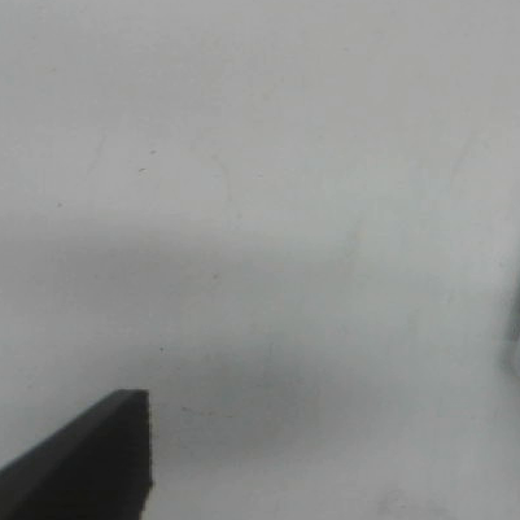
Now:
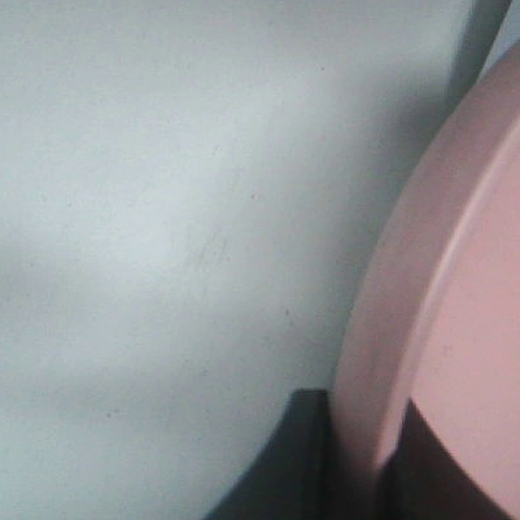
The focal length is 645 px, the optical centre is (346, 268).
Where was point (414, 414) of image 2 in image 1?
on the gripper
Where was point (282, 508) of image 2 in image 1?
on the gripper
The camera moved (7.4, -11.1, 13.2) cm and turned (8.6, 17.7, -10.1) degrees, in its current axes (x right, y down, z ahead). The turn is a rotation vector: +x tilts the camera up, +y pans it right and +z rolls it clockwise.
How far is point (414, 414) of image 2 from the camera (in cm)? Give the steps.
Match in image 1: it moves with the camera, so can't triangulate
Depth by eye ~ 10.3 cm
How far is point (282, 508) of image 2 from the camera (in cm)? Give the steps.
Match in image 1: it moves with the camera, so can't triangulate
Depth by eye ~ 7.7 cm
